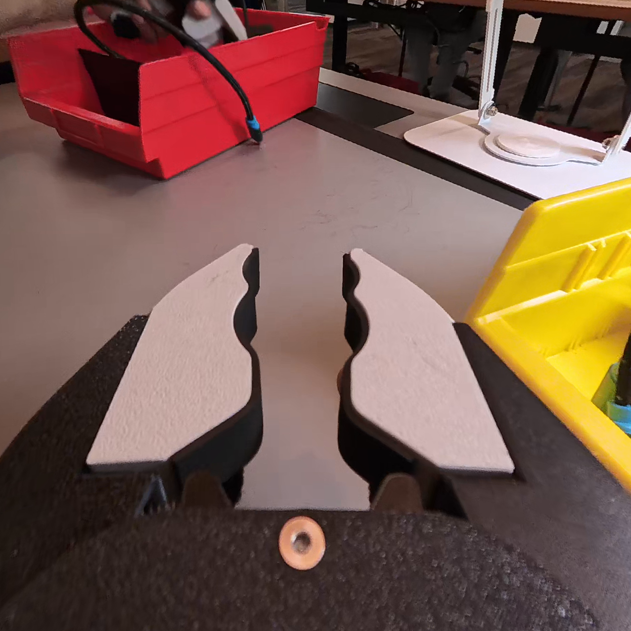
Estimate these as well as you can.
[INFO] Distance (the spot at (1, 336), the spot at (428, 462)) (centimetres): 26.0
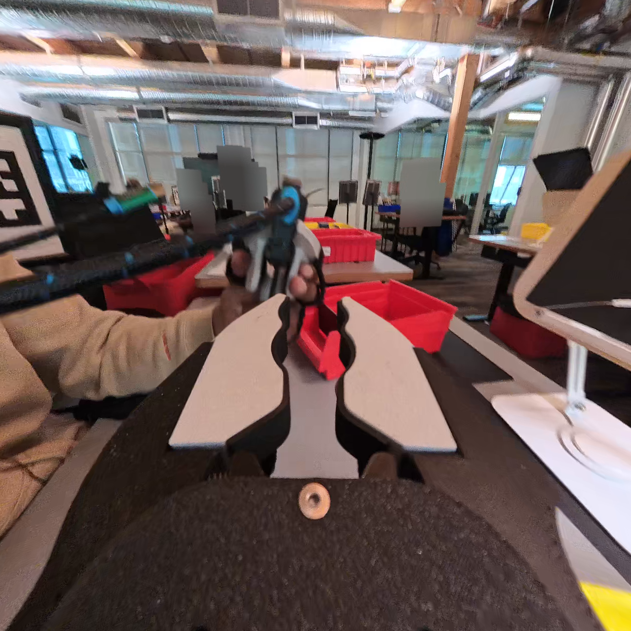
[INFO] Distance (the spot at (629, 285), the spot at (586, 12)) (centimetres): 523.2
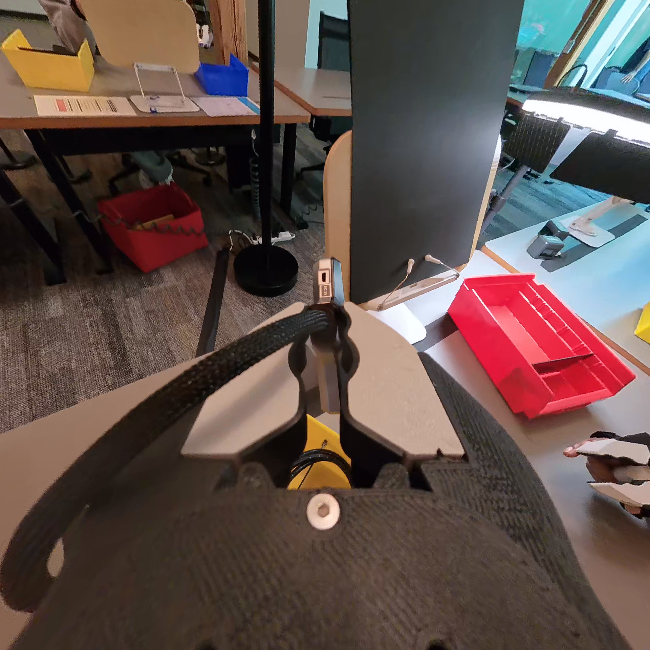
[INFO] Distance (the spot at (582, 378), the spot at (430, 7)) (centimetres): 68.0
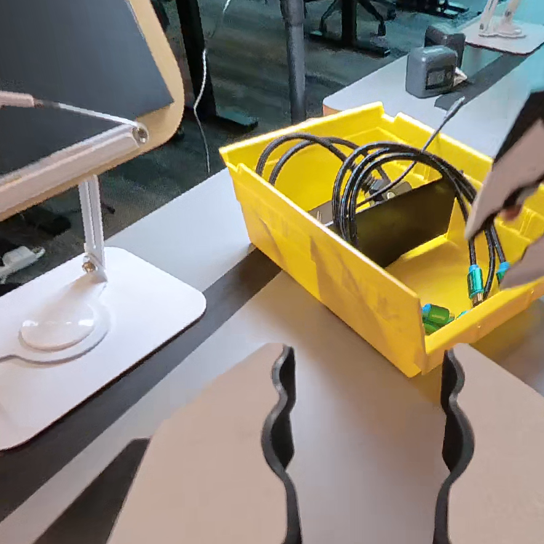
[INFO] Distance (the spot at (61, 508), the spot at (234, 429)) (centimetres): 32.9
